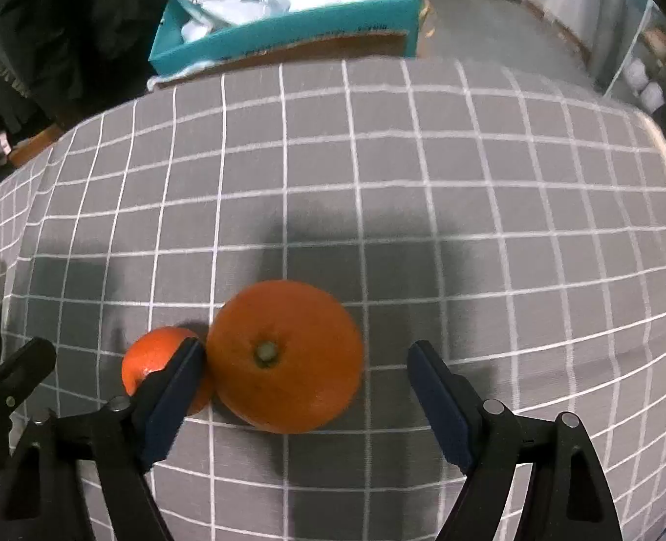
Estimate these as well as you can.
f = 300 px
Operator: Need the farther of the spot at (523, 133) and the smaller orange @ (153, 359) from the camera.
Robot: spot at (523, 133)
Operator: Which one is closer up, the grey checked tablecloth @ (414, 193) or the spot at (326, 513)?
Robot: spot at (326, 513)
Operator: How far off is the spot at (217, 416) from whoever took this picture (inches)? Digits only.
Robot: 5
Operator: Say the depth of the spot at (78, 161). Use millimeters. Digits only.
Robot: 173
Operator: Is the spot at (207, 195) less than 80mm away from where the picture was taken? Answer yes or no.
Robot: no
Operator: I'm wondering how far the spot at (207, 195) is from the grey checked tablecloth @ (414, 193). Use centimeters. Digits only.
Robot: 12
